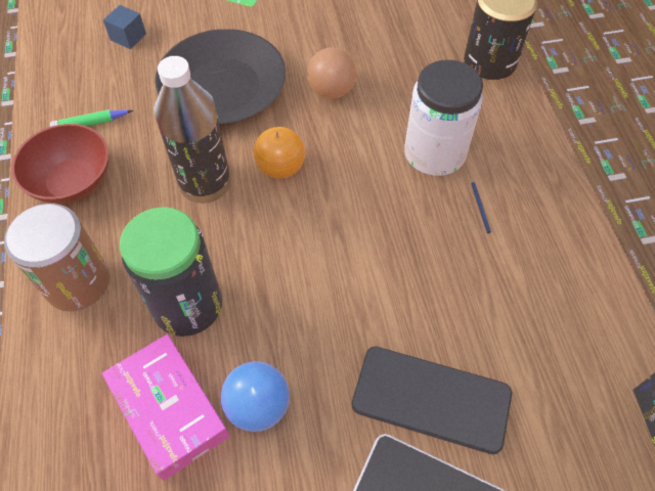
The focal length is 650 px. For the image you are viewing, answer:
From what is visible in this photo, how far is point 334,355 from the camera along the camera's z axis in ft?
2.29

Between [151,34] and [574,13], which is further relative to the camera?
[574,13]

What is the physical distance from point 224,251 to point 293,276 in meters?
0.09

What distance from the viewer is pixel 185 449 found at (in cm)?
61.5

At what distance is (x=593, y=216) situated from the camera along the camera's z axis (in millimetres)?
785

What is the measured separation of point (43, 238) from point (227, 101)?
33.1cm

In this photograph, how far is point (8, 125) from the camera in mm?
2022

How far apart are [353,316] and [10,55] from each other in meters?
1.95

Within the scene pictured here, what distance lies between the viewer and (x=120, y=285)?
0.74m

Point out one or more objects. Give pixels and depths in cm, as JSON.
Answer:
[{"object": "jar", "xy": [443, 117], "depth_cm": 72.2}, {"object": "phone", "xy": [433, 400], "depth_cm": 66.3}, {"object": "bowl", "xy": [60, 163], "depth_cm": 82.3}]

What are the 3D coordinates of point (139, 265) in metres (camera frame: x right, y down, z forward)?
(-0.169, 0.018, 0.587)

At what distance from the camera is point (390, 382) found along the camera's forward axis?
2.208 feet

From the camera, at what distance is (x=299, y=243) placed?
76.7 centimetres

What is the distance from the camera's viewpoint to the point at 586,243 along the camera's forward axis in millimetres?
765

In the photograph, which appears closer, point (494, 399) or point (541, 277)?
point (494, 399)

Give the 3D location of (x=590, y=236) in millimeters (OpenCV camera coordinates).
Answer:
(309, -10, 770)

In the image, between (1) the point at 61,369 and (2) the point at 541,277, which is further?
(2) the point at 541,277

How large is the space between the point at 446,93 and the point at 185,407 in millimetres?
428
